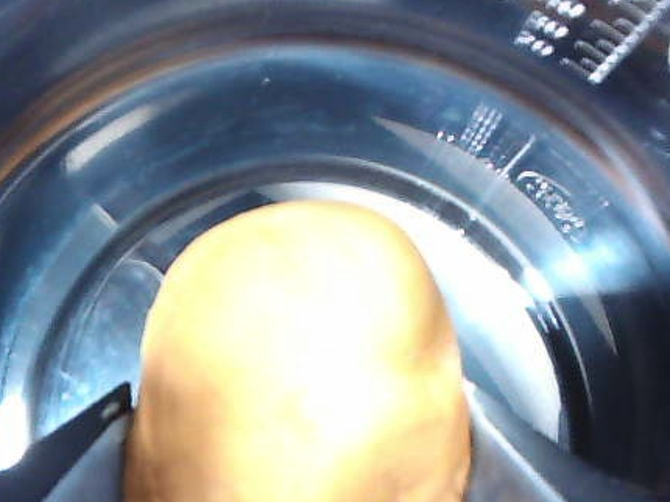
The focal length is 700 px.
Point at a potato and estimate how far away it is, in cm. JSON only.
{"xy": [296, 409], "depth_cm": 9.5}
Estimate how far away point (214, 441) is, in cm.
9.6
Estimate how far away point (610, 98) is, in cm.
12.2
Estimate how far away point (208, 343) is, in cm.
10.0
